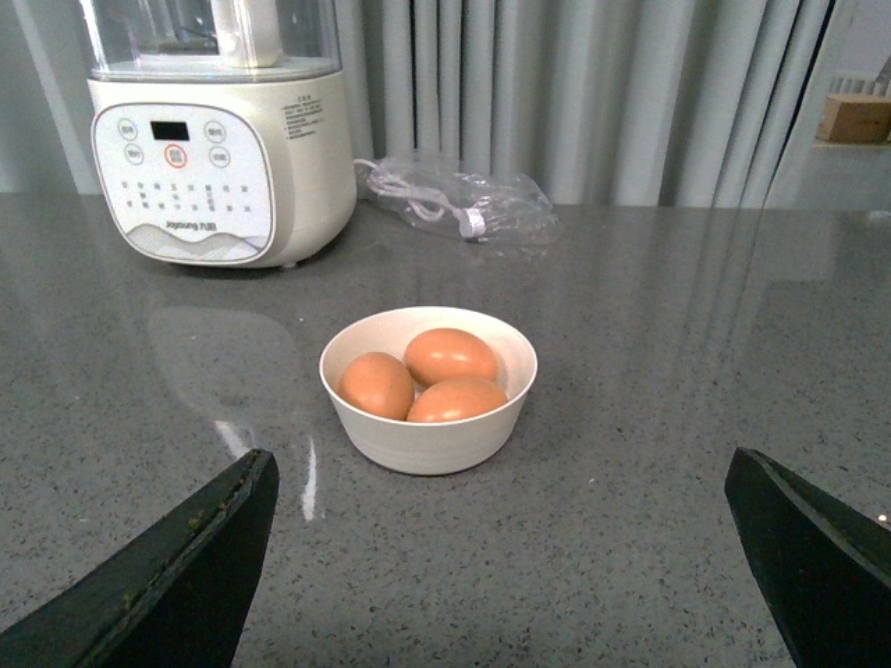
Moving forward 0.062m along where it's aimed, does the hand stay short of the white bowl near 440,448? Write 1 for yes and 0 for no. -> 1
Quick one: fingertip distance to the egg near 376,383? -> 0.198m
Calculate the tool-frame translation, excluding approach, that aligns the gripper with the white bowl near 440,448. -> Left 0.011m, down 0.111m
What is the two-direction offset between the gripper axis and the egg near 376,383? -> Left 0.046m, down 0.097m
